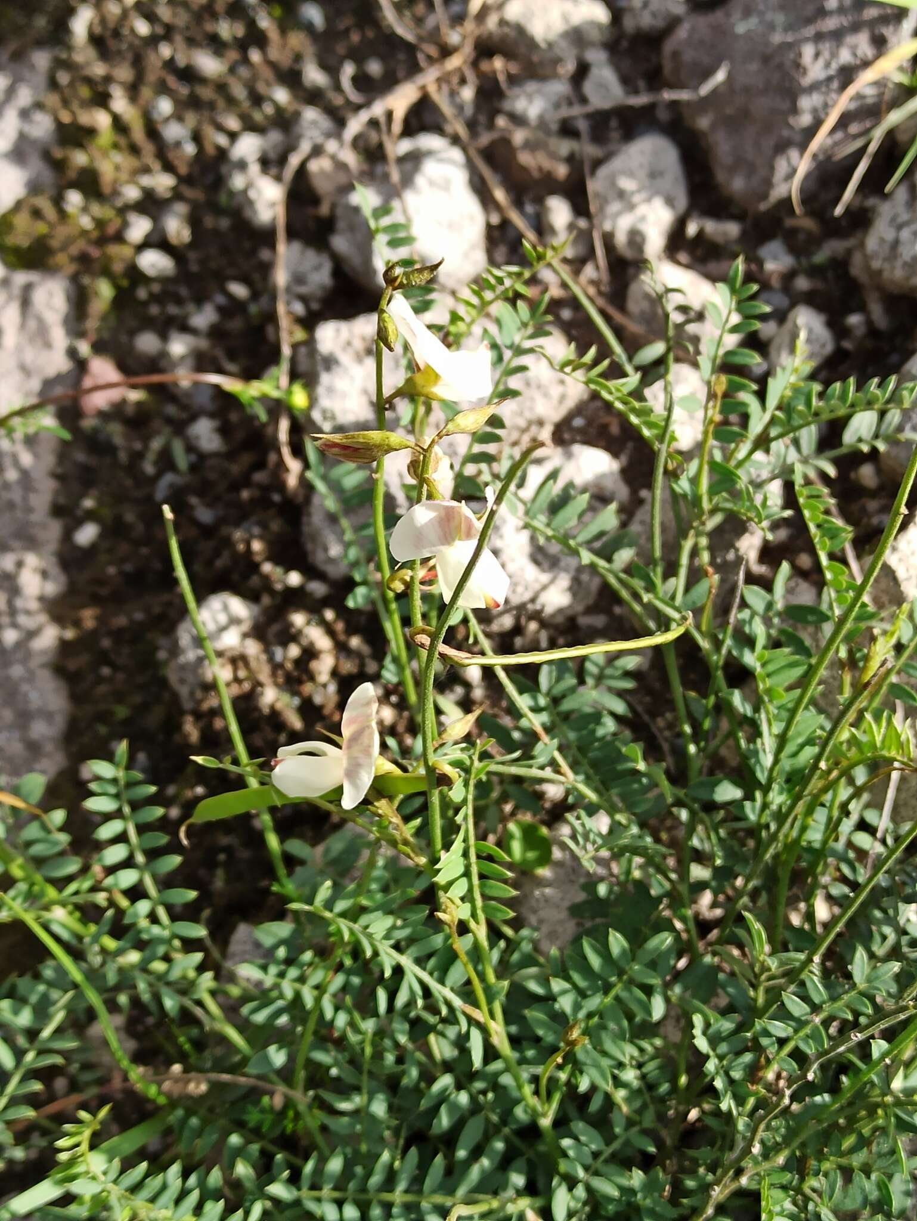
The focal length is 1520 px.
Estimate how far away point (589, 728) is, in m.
0.243
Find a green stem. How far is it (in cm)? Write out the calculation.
Pixel: (435, 651)
Opposite edges: (435, 863), (530, 446)
Size in pixels = sqrt((530 - 435)^2 + (863 - 446)^2) = 428 px
Physical size ≈ 5.1 cm
Depth = focal length * physical size / size in pixels = 1520 * 5.1 / 428 = 18.1 cm
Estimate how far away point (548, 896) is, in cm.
25.8
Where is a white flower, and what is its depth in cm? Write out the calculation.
Pixel: (335, 759)
Opposite edges: (288, 796), (377, 707)
Size in pixels = sqrt((377 - 288)^2 + (796 - 707)^2) = 126 px
Physical size ≈ 1.5 cm
Depth = focal length * physical size / size in pixels = 1520 * 1.5 / 126 = 18.1 cm
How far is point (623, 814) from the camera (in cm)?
23.7
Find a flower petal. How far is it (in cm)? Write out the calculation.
Pixel: (359, 744)
Opposite edges: (352, 808), (364, 682)
Size in pixels = sqrt((364 - 352)^2 + (808 - 682)^2) = 127 px
Physical size ≈ 1.5 cm
Depth = focal length * physical size / size in pixels = 1520 * 1.5 / 127 = 18.0 cm
